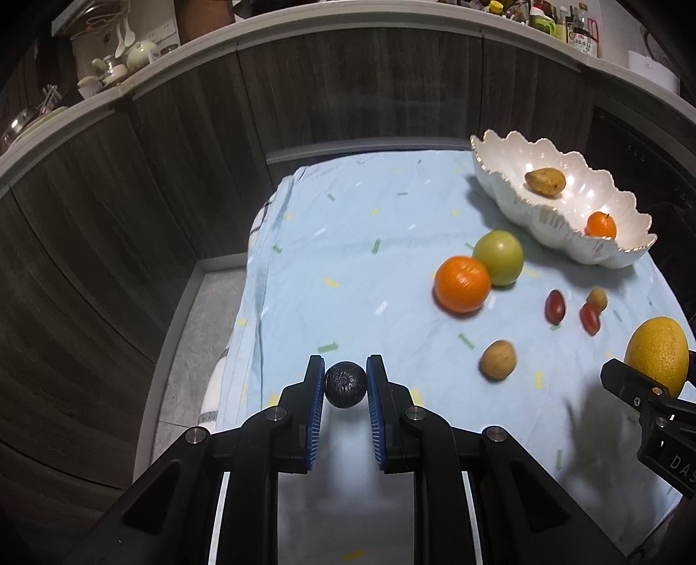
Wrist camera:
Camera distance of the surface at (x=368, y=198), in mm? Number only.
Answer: 307
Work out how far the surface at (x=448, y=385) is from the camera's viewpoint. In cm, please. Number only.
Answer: 16
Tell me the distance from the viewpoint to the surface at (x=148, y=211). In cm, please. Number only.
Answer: 62
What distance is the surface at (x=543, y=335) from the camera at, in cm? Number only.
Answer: 17
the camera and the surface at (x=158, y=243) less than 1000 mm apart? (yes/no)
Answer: Yes
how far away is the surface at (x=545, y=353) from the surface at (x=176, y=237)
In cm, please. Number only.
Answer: 98
